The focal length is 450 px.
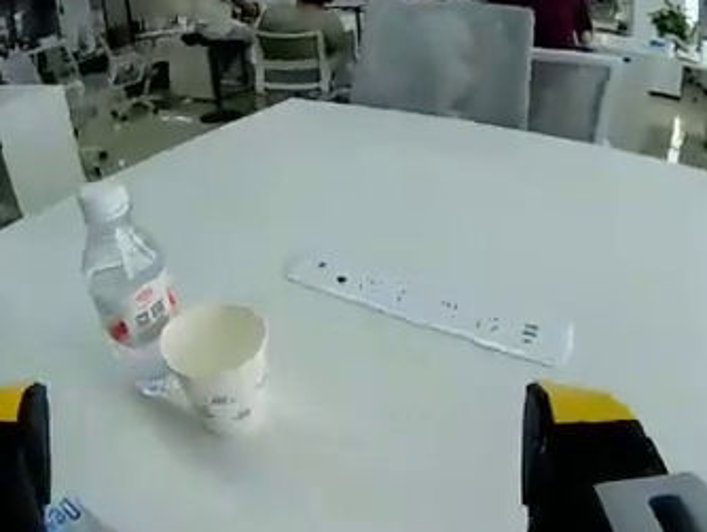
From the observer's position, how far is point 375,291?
471mm

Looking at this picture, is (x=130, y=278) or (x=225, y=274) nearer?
(x=130, y=278)

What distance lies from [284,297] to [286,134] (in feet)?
1.704

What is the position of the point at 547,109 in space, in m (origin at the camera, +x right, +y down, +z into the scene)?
(0.576, -0.420, 1.151)

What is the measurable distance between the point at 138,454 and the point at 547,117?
1268 mm

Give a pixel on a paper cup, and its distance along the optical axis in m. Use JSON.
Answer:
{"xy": [219, 365], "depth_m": 0.281}

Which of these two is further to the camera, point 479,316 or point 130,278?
point 479,316

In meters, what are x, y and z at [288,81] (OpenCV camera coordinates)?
(-0.414, -1.234, 2.801)

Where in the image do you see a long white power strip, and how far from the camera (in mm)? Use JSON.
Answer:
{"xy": [428, 308], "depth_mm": 447}

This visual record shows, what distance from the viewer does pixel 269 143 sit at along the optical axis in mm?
843

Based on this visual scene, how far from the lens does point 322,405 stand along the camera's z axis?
0.351 meters

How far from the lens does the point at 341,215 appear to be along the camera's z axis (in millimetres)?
605

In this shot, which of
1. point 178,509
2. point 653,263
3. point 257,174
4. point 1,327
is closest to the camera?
point 178,509

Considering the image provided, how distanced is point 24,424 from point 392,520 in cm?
25.9

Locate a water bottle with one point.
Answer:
(128,285)

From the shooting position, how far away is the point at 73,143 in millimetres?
1866

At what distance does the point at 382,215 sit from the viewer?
601 millimetres

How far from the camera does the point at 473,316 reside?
0.436 metres

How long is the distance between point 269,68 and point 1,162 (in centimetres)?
184.5

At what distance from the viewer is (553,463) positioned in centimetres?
7.7
